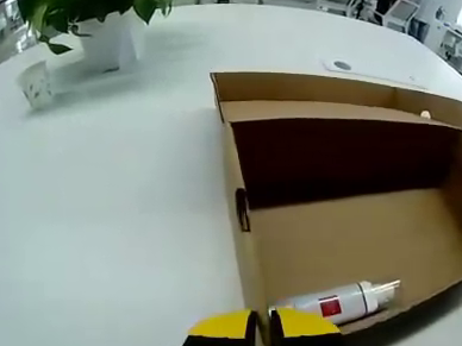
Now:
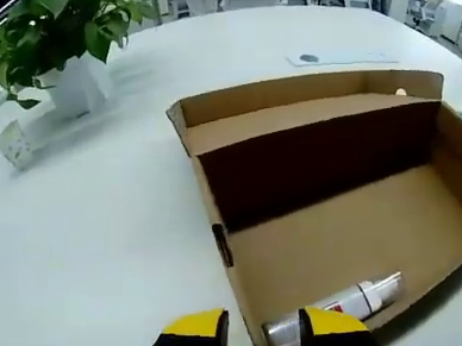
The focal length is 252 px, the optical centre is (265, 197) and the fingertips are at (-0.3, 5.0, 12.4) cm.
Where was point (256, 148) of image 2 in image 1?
[287, 130]
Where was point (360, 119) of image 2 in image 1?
[386, 127]
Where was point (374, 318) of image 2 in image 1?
[366, 319]
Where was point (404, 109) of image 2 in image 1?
[427, 129]
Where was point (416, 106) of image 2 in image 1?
[439, 128]
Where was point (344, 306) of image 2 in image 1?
[343, 301]
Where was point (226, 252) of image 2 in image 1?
[245, 220]
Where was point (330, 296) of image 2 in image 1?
[332, 289]
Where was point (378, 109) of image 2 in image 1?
[403, 122]
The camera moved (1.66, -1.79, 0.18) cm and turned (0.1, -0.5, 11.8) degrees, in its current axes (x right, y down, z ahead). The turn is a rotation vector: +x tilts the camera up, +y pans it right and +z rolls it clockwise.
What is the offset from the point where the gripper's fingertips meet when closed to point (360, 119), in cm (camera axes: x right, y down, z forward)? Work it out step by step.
Same point in image 1: (386, 127)
Lens distortion: too large to triangulate
Depth by eye ~ 21.3 cm
Right of the camera ~ 8.8 cm
Down from the camera ~ -7.2 cm
From the fingertips = (right, down, depth) - fingertips = (8.8, -7.2, 21.3) - (-0.3, 5.0, 12.4) = (9.1, -12.2, 8.9) cm
Is that point where the fingertips would close? no
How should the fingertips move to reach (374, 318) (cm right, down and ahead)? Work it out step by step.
Same point in image 1: (366, 319)
Lens distortion: too large to triangulate
Depth by eye ~ 15.8 cm
Right of the camera ~ 8.1 cm
Down from the camera ~ 8.9 cm
From the fingertips = (right, down, depth) - fingertips = (8.1, 8.9, 15.8) - (-0.3, 5.0, 12.4) = (8.4, 3.9, 3.4) cm
Is that point where the fingertips would close? no
